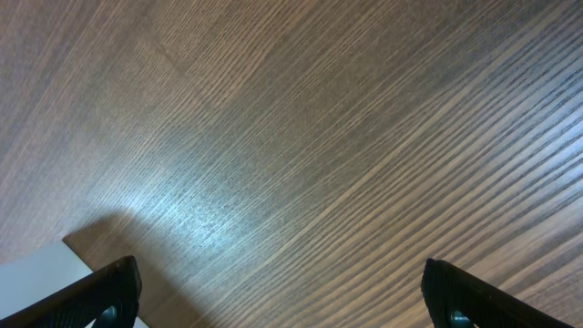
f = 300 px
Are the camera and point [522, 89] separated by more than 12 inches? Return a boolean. False
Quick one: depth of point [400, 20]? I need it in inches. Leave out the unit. 8.1
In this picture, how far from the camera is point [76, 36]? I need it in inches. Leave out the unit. 10.7
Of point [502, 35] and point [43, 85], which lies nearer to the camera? point [502, 35]
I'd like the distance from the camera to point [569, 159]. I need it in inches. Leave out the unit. 7.8
